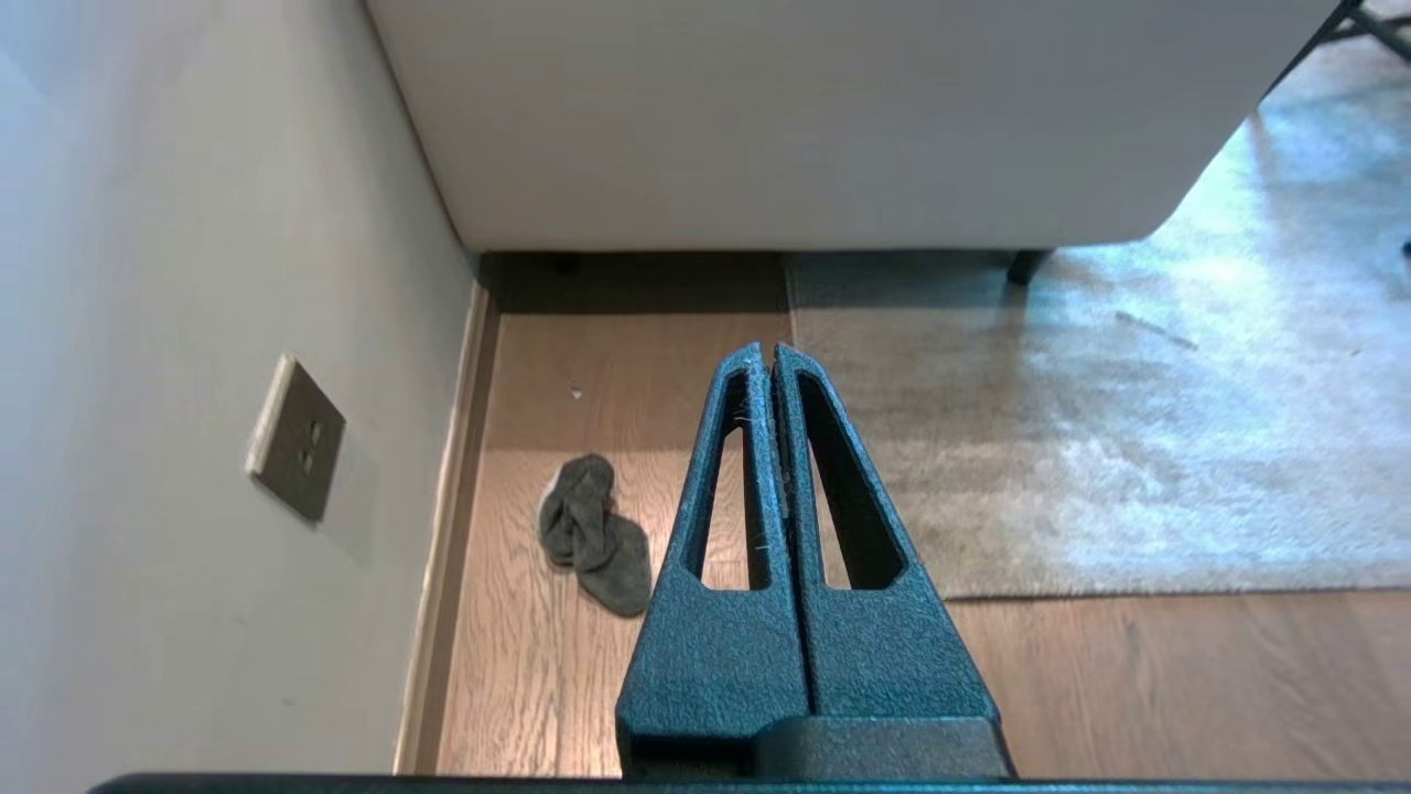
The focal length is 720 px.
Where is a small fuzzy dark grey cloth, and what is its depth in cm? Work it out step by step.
Position in the image: (595, 542)
Endpoints: (560, 472), (631, 614)
Span in the image = sqrt((631 - 560)**2 + (614 - 472)**2) = 159 px
True span ~ 17.3 cm
Depth = focal length * true span / span in the image = 720 * 17.3 / 159 = 78.3 cm
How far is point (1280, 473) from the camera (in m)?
0.88
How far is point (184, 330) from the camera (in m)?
0.37
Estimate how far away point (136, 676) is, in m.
0.34
